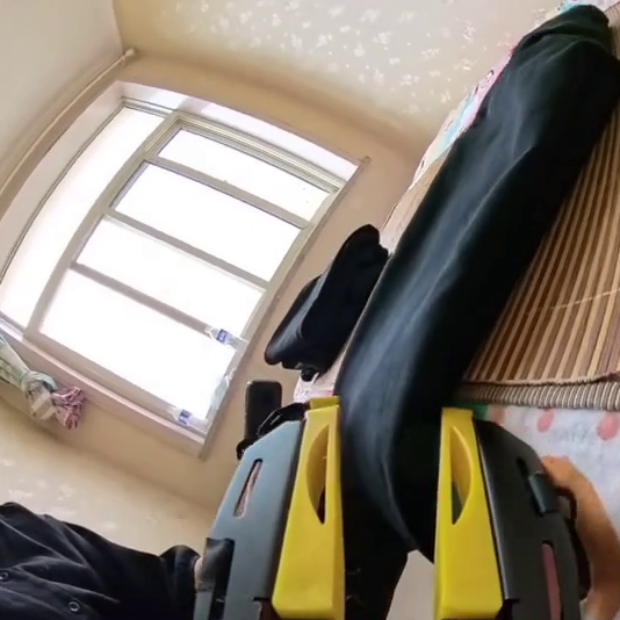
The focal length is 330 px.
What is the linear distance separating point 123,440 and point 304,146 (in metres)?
1.944

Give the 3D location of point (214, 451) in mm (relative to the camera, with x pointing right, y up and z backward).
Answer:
(-531, -697, -1597)

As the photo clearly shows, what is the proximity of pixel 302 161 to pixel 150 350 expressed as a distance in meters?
1.417

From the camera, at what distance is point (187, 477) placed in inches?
61.32

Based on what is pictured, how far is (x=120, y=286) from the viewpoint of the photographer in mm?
1842

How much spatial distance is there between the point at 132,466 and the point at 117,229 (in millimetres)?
1390

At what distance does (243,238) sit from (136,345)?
84.5cm

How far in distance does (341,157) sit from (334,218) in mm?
426

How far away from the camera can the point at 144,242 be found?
1.932m

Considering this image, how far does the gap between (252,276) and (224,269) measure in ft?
0.543

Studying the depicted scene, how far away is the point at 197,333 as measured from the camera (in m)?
1.815

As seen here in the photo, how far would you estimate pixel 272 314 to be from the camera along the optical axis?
1.714 m

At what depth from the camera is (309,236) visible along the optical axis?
1818 mm

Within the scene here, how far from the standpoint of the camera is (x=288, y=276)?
1.756 metres

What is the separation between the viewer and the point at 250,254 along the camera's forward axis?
1964 mm

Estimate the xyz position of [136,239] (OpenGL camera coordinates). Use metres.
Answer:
(-1.053, 0.477, -1.935)

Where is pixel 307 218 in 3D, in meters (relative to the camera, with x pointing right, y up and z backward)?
(-0.031, 0.565, -2.071)

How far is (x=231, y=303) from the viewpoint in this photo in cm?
187.6
